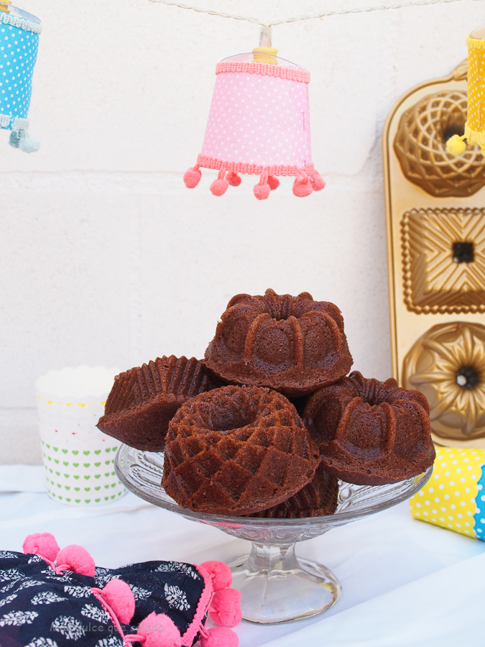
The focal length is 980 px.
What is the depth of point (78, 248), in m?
0.809
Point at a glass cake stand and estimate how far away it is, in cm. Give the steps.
Location: (271, 540)
Endpoints: (121, 479), (336, 579)
Size in the image = √((336 − 121)² + (579 − 479)²) = 237 px
Actual size ≈ 14.6 cm
Depth = focal length × actual size / size in the image = 980 × 14.6 / 237 = 60.4 cm
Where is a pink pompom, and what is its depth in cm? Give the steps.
Location: (120, 599)
Endpoints: (111, 579), (128, 621)
Size in the image = √((128 − 111)² + (621 − 579)²) = 45 px
Actual size ≈ 2.4 cm
Depth = focal length × actual size / size in the image = 980 × 2.4 / 45 = 52.3 cm
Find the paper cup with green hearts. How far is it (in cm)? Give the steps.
Location: (77, 436)
Endpoints: (70, 367), (84, 505)
Size in the image = √((84 − 70)² + (505 − 367)²) = 139 px
Actual size ≈ 10.4 cm
Depth = focal length × actual size / size in the image = 980 × 10.4 / 139 = 73.3 cm
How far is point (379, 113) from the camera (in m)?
0.804
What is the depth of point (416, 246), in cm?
78.8
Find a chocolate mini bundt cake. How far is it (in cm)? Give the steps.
Location: (236, 452)
Endpoints: (164, 462), (311, 441)
Size in the image = √((311 − 164)² + (462 − 441)²) = 148 px
Actual size ≈ 8.1 cm
Depth = focal length × actual size / size in the image = 980 × 8.1 / 148 = 53.6 cm
